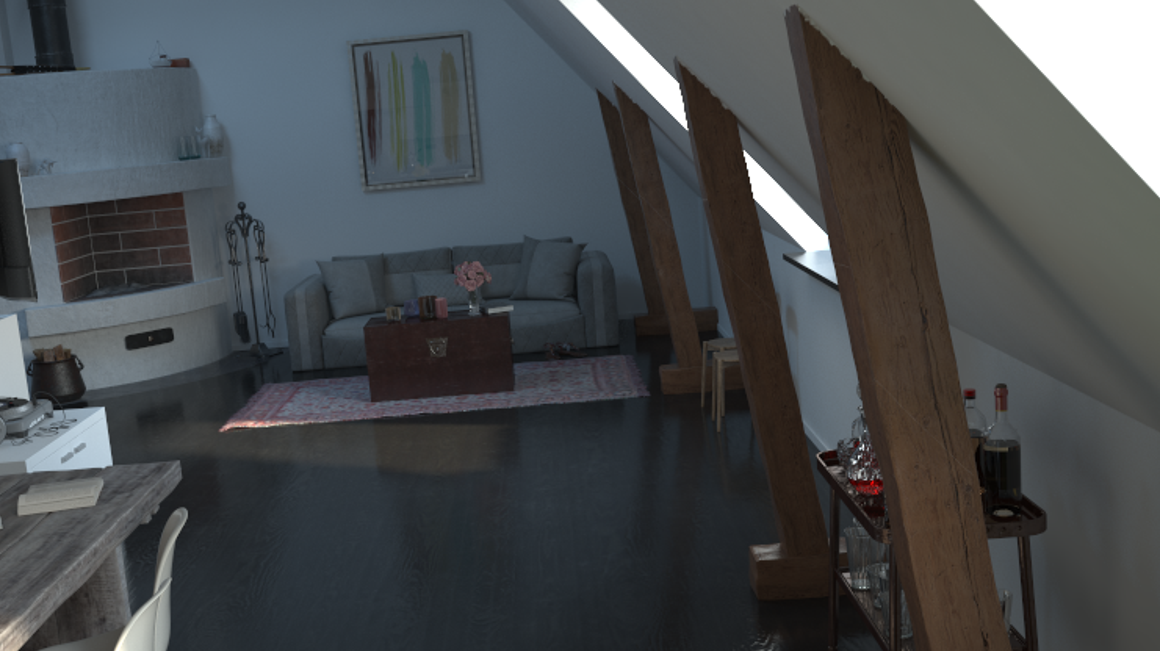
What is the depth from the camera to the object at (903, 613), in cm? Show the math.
Edge pixels: (880, 594), (889, 642)
Actual size across the line of sight ≈ 11.9 cm
Size in pixels = √((889 - 880)² + (642 - 594)²) = 49 px
Focal length ≈ 1390 px
Depth = focal length · actual size / size in pixels = 1390 · 11.9 / 49 = 337.6 cm
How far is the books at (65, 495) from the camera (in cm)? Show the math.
Edge pixels: (17, 501), (101, 490)
Actual size across the line of sight ≈ 23.6 cm
Size in pixels = √((101 - 17)² + (501 - 490)²) = 85 px
Depth = focal length · actual size / size in pixels = 1390 · 23.6 / 85 = 385.9 cm
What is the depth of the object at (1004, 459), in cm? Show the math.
Edge pixels: (1000, 383), (1003, 518)
Actual size across the line of sight ≈ 31.6 cm
Size in pixels = √((1003 - 1000)² + (518 - 383)²) = 135 px
Depth = focal length · actual size / size in pixels = 1390 · 31.6 / 135 = 325.4 cm
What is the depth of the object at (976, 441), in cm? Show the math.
Edge pixels: (964, 388), (983, 489)
Actual size across the line of sight ≈ 25.4 cm
Size in pixels = √((983 - 964)² + (489 - 388)²) = 103 px
Depth = focal length · actual size / size in pixels = 1390 · 25.4 / 103 = 342.8 cm
